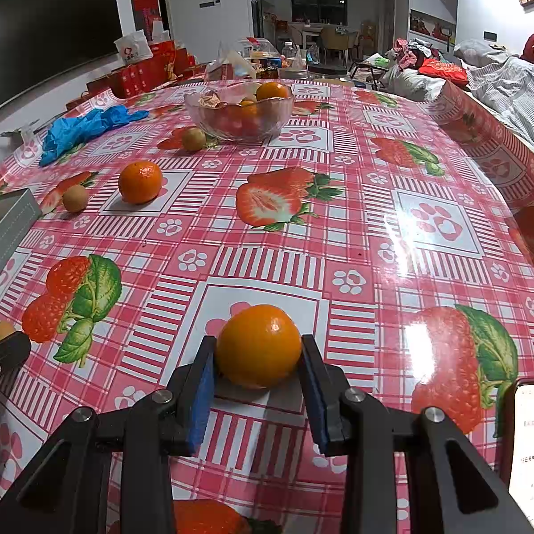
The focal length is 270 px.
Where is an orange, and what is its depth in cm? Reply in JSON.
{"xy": [257, 350], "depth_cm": 9.7}
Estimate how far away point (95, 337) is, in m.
0.136
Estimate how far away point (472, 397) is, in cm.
9.9
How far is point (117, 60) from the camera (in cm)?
183.8
